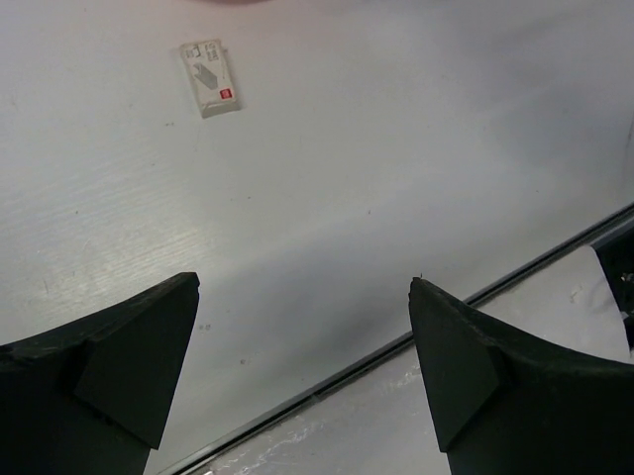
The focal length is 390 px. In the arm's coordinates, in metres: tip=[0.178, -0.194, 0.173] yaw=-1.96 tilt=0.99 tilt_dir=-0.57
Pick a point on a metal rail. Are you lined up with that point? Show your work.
Metal rail: pixel (396, 342)
Spot straight below the gripper: (256, 278)
Gap right in the image ≈ 0.121 m
Gap up in the image ≈ -0.056 m
Image right, in the arm's axes = (cos(yaw), sin(yaw)) = (cos(-1.96), sin(-1.96)) = (-0.379, -0.925)
Image up, in the arm's axes = (-sin(yaw), cos(yaw)) = (0.925, -0.379)
Move = gap right * image right + gap up * image up = 0.121 * (-0.379, -0.925) + (-0.056) * (0.925, -0.379) = (-0.098, -0.091) m
New position = tip + move = (0.178, -0.194) + (-0.098, -0.091) = (0.080, -0.285) m
Length of the move = sqrt((-0.098)^2 + (-0.091)^2) = 0.134 m
Lined up (within 0.02 m)? 0.134 >= 0.02, so no
